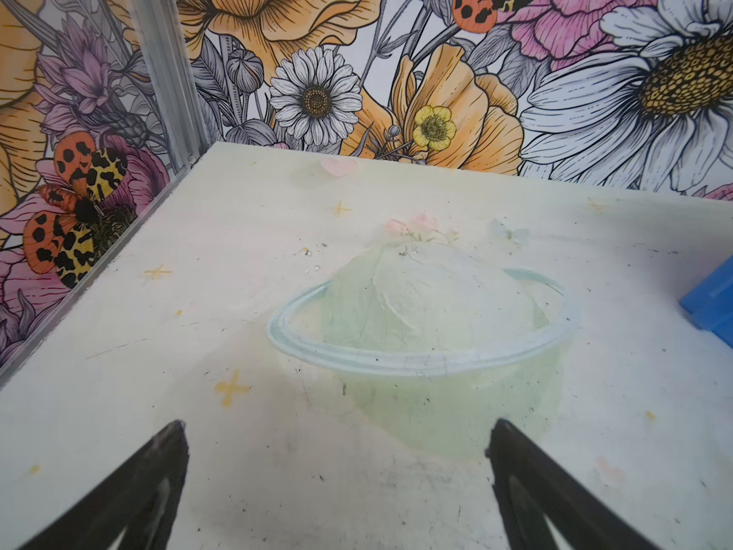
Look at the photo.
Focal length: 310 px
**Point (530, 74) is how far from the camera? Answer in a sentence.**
In this image, the depth of point (530, 74) is roughly 15.2 in.

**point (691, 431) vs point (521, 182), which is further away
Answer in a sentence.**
Ranking point (691, 431) and point (521, 182) by depth, the farther comes out as point (521, 182).

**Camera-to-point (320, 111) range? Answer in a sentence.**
The photo places point (320, 111) at a depth of 16.9 in.

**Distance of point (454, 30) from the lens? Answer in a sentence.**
Point (454, 30) appears at a camera distance of 14.2 in.

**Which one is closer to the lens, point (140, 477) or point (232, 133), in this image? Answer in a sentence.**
Comparing point (140, 477) with point (232, 133), the nearer to the camera is point (140, 477).

